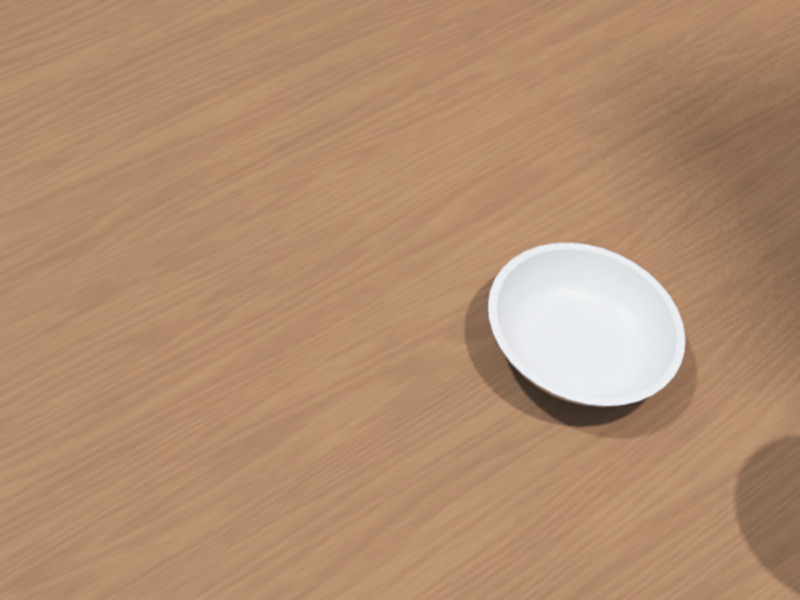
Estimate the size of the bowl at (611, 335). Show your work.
Real size ~ 7.7 cm
Edge pixels: (492, 287), (680, 363)
Size in the image = sqrt((680 - 492)**2 + (363 - 287)**2) = 203 px
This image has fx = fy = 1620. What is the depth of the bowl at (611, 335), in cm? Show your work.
Distance = focal length * real size / size in the image = 1620 * 7.7 / 203 = 61.4 cm
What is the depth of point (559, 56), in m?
0.74
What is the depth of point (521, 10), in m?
0.76
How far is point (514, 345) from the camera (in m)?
0.62
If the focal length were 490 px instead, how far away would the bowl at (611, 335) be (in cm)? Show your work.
Distance = focal length * real size / size in the image = 490 * 7.7 / 203 = 18.6 cm
